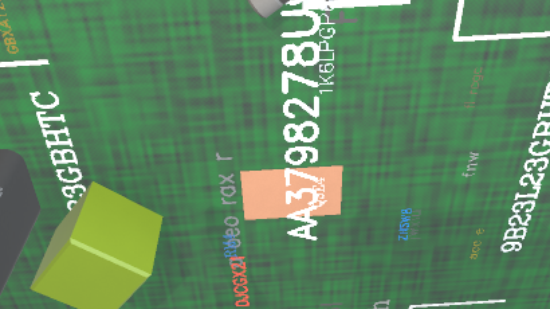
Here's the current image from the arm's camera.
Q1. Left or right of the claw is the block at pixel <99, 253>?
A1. left

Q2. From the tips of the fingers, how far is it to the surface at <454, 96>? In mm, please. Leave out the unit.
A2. 118

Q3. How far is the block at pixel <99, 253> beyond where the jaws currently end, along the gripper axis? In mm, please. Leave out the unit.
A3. 53

